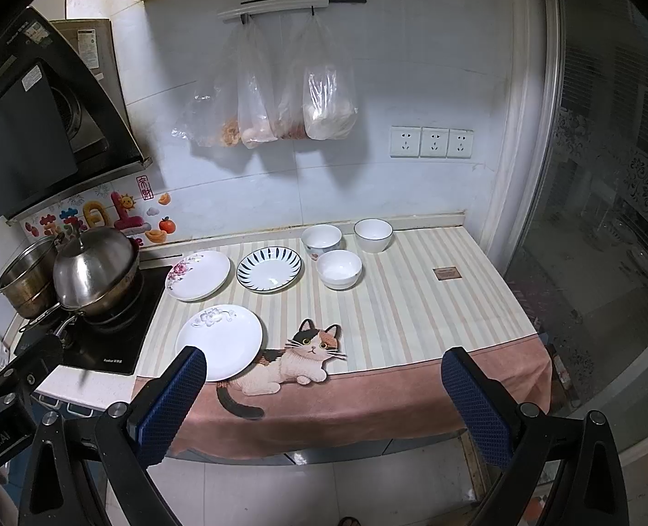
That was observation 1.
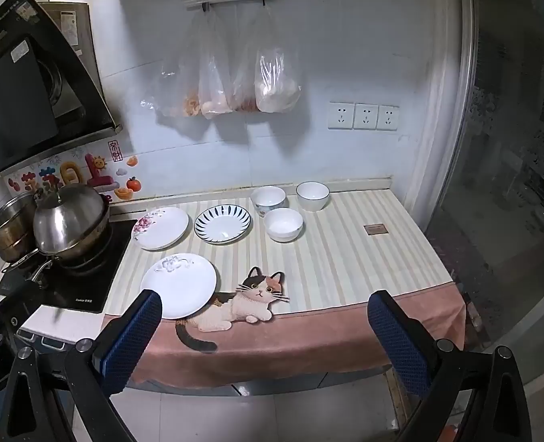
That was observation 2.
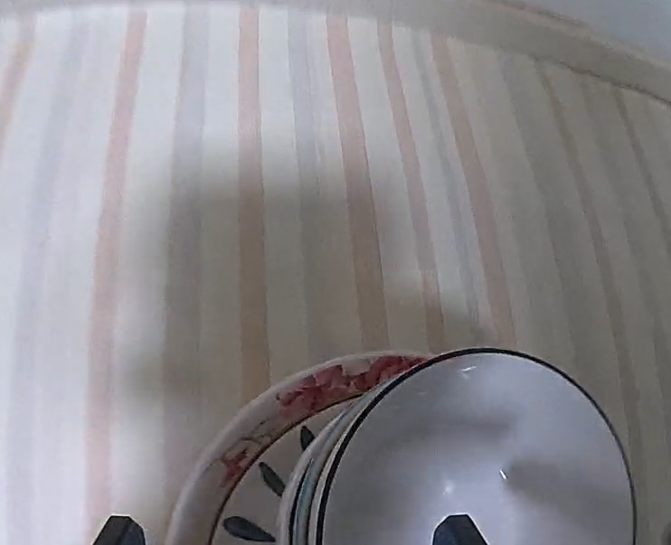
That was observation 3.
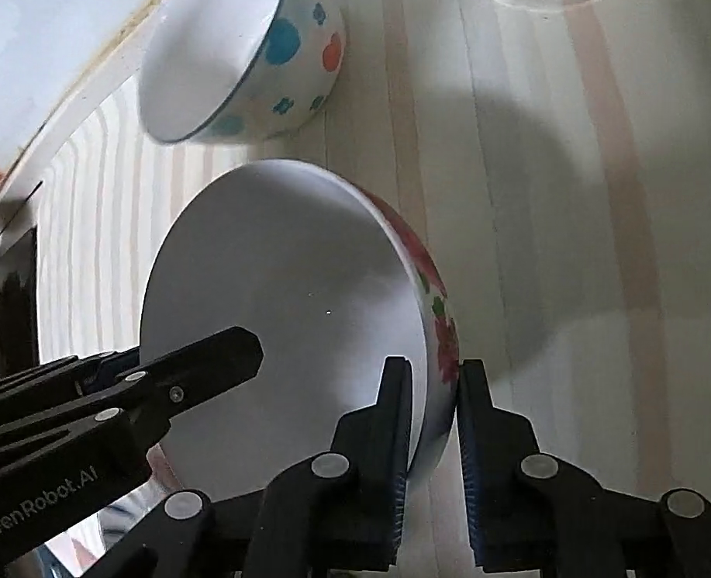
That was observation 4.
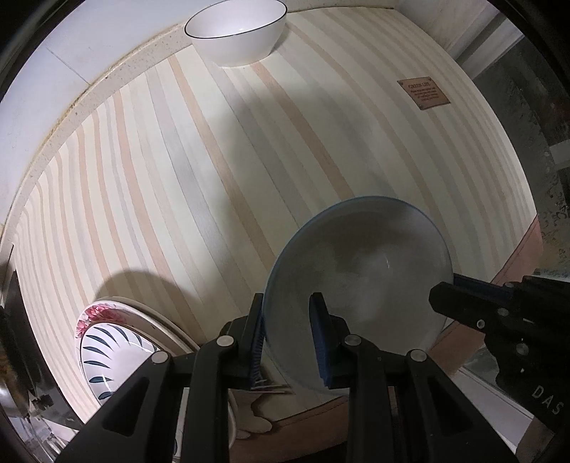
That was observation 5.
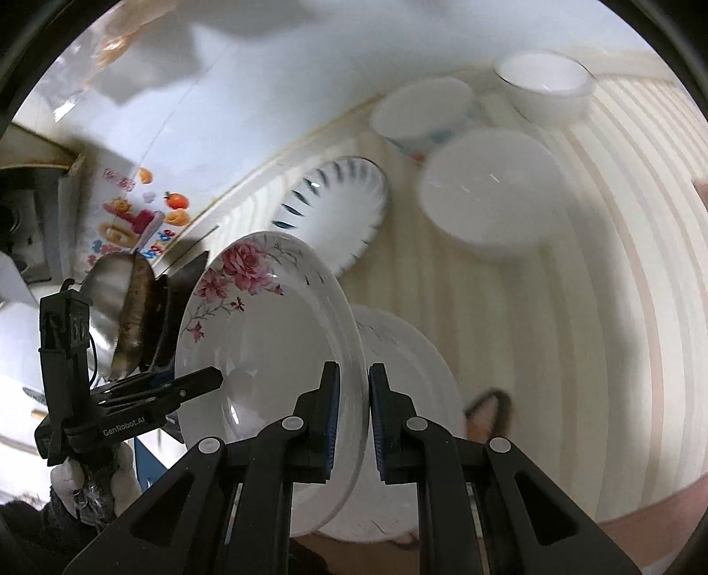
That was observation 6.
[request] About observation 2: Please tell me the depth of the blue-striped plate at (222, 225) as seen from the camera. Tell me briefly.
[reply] Roughly 77.8cm.
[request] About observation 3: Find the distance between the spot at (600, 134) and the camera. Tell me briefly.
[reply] Around 40.8cm.
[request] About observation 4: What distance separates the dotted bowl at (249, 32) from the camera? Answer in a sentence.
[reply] Its depth is about 23.6cm.
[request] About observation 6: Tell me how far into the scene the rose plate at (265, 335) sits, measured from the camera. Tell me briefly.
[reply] Approximately 17.9cm.
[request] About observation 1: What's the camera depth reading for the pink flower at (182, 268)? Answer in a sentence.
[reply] I'd estimate 78.5cm.
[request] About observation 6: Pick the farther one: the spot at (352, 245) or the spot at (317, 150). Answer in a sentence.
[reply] I think the spot at (317, 150).
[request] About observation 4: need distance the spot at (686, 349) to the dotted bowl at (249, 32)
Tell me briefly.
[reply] Somewhere around 25.7cm.
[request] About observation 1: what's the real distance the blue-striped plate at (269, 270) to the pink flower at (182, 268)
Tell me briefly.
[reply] 28.2cm or so.
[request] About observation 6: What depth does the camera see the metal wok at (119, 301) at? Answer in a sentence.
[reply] I'd estimate 35.6cm.
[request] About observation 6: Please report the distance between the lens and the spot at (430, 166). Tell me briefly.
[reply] Depth: 18.5cm.
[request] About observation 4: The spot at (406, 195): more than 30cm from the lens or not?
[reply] No.
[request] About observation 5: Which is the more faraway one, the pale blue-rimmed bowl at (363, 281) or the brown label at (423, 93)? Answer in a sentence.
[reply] The brown label is further away.
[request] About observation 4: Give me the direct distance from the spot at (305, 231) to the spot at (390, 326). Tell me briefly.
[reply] Best guess: 4.3cm.
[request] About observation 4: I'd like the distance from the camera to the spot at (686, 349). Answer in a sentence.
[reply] That's 12.1cm.
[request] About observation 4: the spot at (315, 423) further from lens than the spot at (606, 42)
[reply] Yes.
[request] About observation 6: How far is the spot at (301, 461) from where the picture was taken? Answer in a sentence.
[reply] It's about 6.3cm away.
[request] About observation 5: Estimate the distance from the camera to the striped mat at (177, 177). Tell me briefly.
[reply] Estimated at 18.0cm.
